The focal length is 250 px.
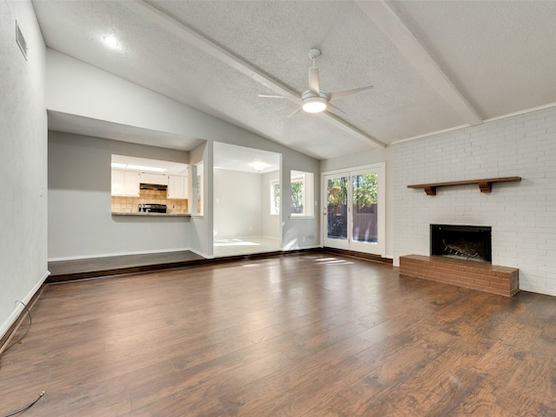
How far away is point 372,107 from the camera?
13.6 feet

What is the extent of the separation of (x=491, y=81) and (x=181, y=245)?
21.0 ft

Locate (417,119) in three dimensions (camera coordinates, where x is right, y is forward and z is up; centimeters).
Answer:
(239, 427, 152)

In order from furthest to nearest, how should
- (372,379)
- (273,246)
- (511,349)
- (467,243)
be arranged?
(273,246) > (467,243) > (511,349) > (372,379)

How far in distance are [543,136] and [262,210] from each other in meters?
8.13

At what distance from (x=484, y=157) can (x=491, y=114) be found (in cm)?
65

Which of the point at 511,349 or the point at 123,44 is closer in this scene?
the point at 511,349

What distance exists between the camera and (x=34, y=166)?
10.7 feet

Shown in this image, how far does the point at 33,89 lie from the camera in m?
3.18

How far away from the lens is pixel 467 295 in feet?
10.9

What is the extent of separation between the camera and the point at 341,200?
21.6ft

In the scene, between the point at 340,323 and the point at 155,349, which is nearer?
the point at 155,349

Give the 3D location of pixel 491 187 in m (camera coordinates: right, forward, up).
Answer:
(3.34, 3.88, 0.34)

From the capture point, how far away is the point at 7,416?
4.62 feet

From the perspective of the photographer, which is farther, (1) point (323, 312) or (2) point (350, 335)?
(1) point (323, 312)

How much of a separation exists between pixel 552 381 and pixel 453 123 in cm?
382

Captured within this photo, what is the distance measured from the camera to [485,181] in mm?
3738

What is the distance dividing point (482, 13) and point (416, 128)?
2.42 meters

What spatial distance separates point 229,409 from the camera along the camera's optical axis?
141cm

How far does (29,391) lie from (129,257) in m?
4.01

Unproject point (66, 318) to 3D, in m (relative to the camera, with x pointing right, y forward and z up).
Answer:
(-2.13, 2.64, -1.12)

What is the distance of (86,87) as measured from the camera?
4198 millimetres

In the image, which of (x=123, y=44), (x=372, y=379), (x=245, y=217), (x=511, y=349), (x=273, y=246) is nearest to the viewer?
(x=372, y=379)
